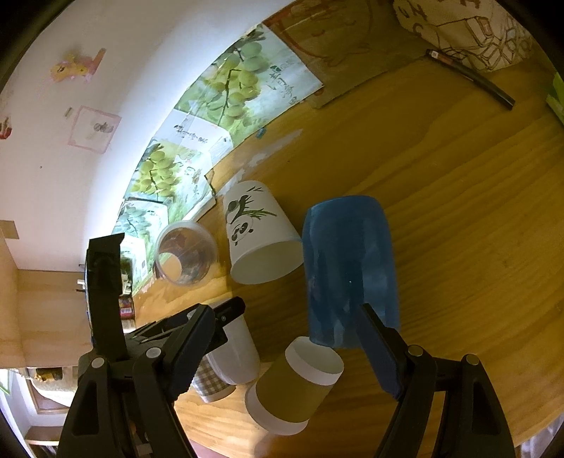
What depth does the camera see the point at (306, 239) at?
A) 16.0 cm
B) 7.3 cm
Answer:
A
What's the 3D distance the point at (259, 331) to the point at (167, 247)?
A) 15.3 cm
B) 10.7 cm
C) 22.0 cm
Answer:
A
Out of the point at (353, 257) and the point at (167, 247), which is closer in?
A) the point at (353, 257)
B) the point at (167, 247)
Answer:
A
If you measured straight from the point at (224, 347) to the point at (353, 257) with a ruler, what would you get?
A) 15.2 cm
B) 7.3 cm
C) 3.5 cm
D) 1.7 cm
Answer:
A
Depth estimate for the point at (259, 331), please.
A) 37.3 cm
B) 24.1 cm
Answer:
B
